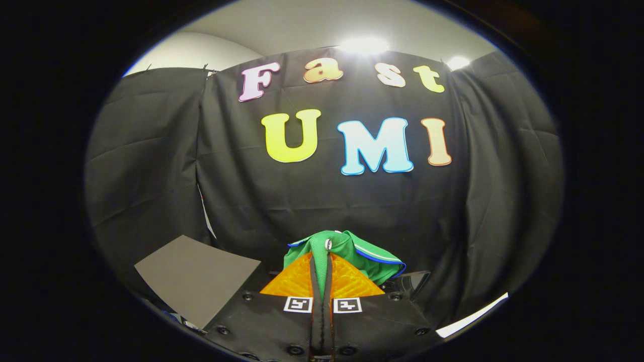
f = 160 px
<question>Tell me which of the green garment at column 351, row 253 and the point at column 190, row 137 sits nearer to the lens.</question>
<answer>The green garment at column 351, row 253, I think.</answer>
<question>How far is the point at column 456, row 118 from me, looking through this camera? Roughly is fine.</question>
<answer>It's about 66cm away.</answer>
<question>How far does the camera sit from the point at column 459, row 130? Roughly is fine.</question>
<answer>That's 67cm.</answer>
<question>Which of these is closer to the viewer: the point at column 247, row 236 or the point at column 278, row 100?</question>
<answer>The point at column 278, row 100 is nearer the lens.</answer>
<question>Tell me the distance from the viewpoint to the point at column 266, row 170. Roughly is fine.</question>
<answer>The point at column 266, row 170 sits about 84cm away.</answer>
